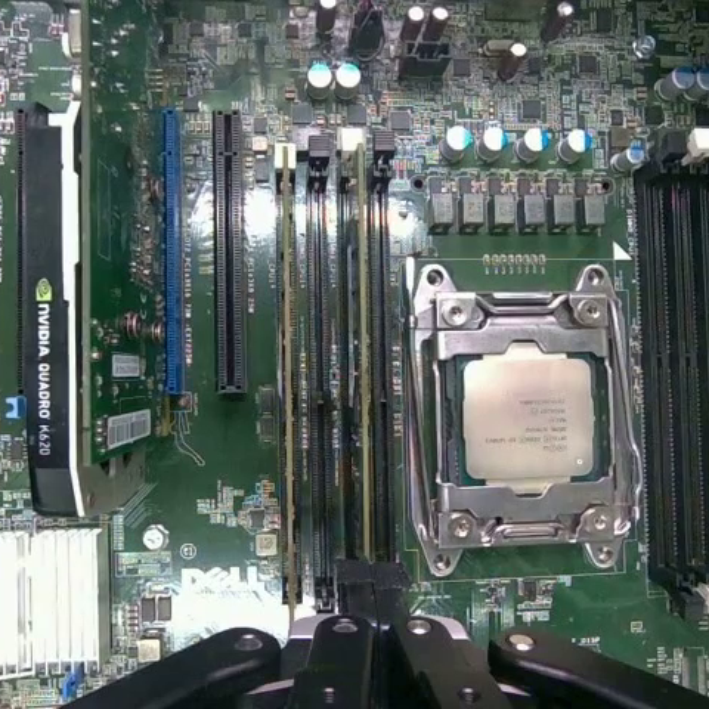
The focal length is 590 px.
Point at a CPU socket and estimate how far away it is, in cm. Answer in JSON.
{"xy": [523, 457], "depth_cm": 19.0}
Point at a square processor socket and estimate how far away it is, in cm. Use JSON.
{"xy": [528, 398], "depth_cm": 19.0}
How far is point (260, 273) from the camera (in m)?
0.19
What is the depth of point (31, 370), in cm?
12.0
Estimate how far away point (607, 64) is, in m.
0.20
